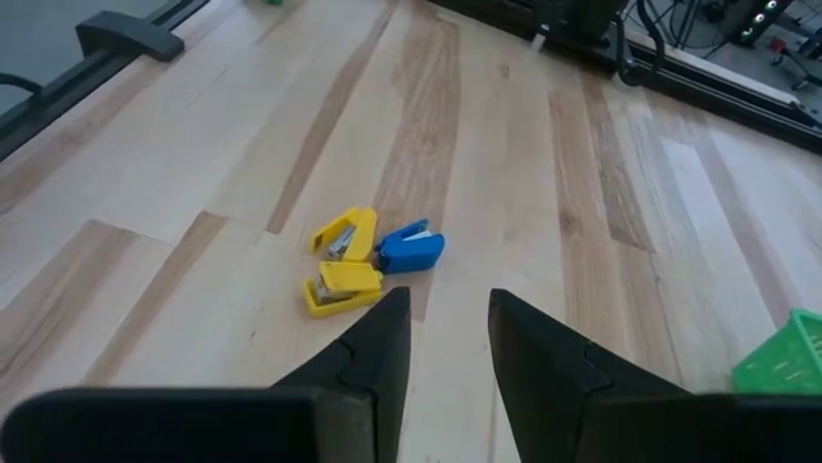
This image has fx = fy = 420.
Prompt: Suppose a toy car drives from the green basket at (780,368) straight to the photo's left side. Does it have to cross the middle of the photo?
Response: yes

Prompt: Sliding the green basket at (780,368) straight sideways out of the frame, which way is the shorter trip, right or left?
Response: right

